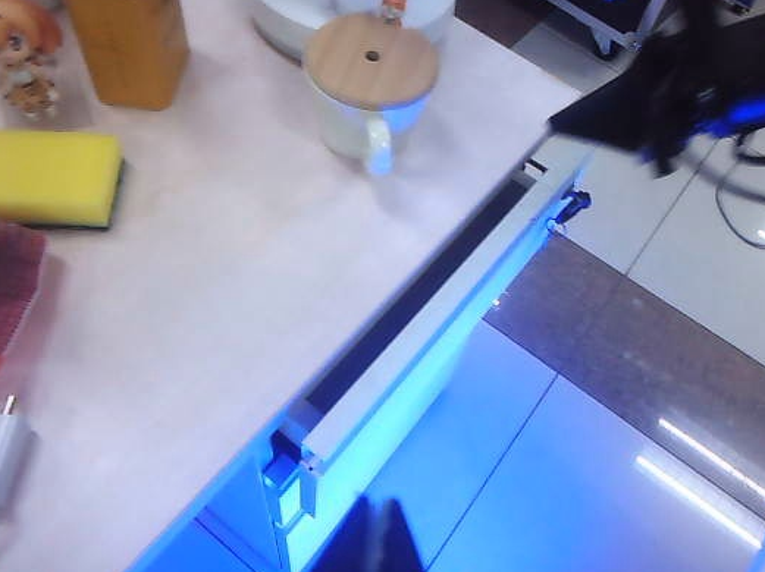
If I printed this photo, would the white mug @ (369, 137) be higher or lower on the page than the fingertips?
Higher
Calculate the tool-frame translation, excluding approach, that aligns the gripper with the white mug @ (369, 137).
Left: 4.9 cm, down: 9.1 cm
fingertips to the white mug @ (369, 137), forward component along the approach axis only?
40.4 cm
